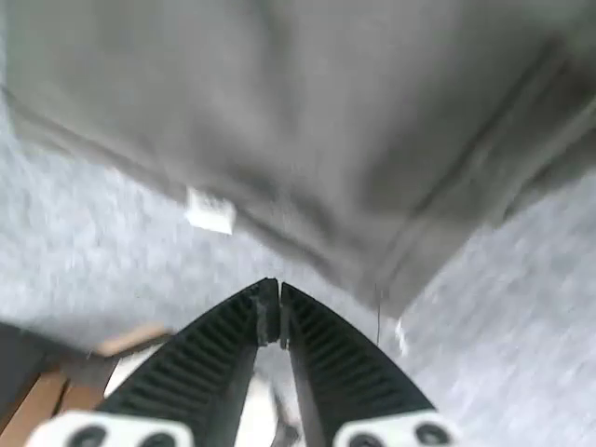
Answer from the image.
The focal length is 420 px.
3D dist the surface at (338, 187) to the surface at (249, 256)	6 cm
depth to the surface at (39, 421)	27 cm
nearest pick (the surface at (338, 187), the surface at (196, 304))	the surface at (338, 187)
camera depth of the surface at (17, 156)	18 cm
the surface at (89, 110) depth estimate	16 cm
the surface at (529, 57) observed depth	13 cm
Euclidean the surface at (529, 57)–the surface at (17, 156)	20 cm
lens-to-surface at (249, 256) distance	20 cm
